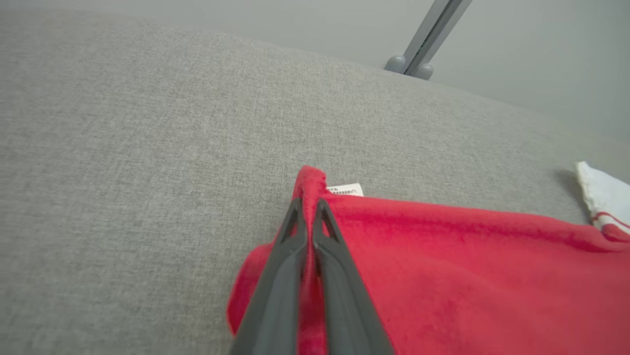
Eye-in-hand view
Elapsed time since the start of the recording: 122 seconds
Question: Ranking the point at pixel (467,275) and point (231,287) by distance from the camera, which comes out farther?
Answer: point at pixel (467,275)

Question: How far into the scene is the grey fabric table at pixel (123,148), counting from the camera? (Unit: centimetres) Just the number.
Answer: 12.4

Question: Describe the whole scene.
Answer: A gripper with two dark fingers is holding a fold of red cloth that lies on a grey, fabric-textured surface. A small white label shows beside the fold, and a white cloth-like item with a red edge sits at the right. Behind the surface is a plain pale grey background with a grey bar near the top.

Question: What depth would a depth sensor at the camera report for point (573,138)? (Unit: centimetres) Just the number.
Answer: 29.7

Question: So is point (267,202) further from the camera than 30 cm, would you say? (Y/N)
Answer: N

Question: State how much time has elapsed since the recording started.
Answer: 122 seconds

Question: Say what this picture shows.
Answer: A two-fingered gripper pinches a red cloth on a grey textured surface, with a white item at the right edge.

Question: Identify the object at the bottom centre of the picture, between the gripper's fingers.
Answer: It is a piece of red cloth, pinched up into a fold.

